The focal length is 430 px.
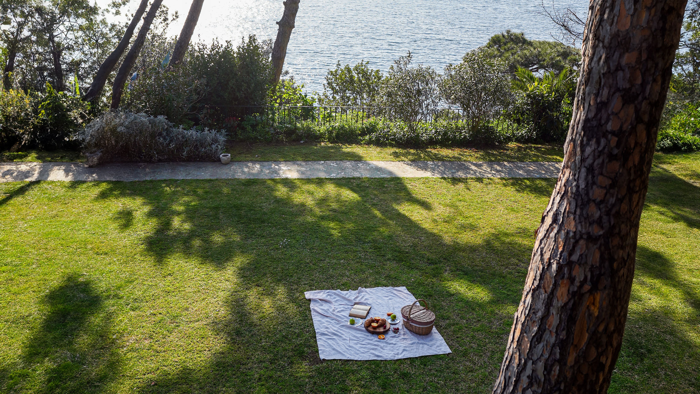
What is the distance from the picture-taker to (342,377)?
12.1 ft

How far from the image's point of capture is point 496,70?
11.0 metres

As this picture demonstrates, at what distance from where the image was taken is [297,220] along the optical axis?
672cm

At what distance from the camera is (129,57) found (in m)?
11.1

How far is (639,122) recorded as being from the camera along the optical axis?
7.29 feet

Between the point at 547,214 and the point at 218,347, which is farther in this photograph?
the point at 218,347

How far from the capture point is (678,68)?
1346 centimetres

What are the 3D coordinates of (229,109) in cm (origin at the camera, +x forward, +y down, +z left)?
(1136, -229, 315)

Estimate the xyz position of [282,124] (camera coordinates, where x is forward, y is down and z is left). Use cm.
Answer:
(1189, -199, 185)

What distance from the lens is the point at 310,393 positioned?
11.4ft

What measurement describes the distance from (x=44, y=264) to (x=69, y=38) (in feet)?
64.9

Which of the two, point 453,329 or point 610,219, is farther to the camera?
point 453,329

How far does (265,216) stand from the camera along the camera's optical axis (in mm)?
6816

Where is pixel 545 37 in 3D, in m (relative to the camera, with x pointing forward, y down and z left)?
(50.91, -18.70, -22.85)

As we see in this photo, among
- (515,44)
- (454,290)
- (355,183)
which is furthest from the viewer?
(515,44)

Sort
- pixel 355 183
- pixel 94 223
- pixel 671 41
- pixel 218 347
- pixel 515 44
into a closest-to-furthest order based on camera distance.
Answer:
pixel 671 41 < pixel 218 347 < pixel 94 223 < pixel 355 183 < pixel 515 44

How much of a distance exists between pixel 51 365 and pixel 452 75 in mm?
10191

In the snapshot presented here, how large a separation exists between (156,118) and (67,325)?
587 centimetres

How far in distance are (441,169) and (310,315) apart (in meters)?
6.11

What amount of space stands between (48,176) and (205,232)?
13.0 ft

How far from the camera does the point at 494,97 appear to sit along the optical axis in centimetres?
1105

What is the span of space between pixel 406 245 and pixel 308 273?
1.55m

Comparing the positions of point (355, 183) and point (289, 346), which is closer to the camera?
point (289, 346)
